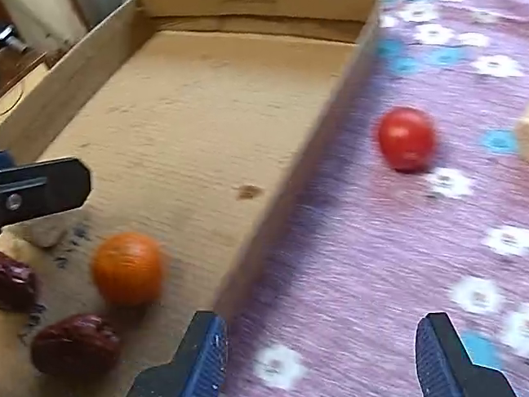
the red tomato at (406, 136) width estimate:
2.7 cm
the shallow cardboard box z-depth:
30.3 cm
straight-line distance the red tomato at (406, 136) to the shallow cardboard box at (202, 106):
13.8 cm
